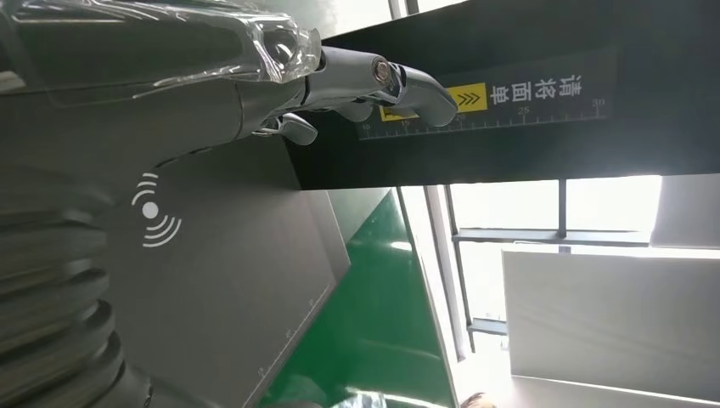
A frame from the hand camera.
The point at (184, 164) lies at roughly 26 cm from the camera.
